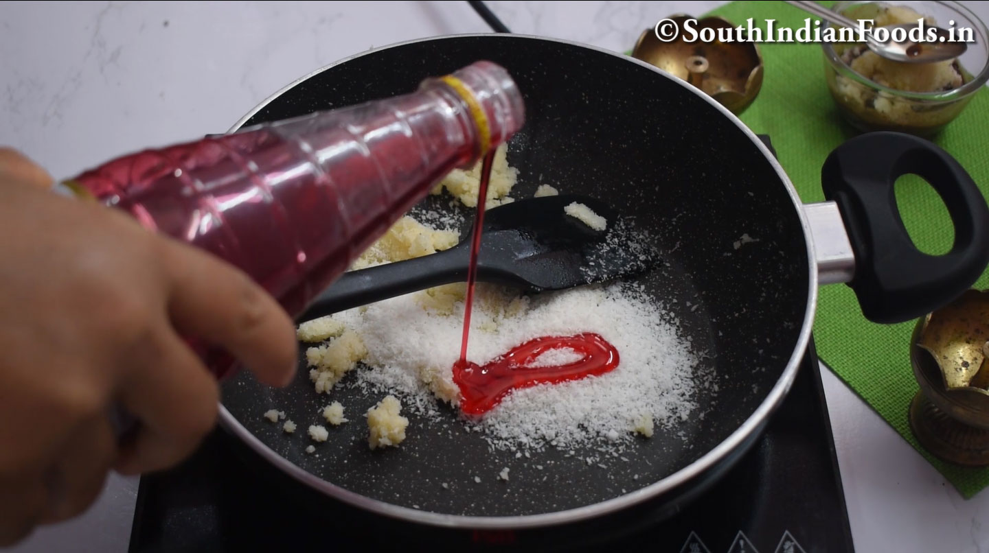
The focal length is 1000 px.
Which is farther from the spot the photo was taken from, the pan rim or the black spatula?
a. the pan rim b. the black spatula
b
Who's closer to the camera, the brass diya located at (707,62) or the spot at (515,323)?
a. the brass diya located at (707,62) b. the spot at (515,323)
b
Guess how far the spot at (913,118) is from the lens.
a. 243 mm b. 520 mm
b
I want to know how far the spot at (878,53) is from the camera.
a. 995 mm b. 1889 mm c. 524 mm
c
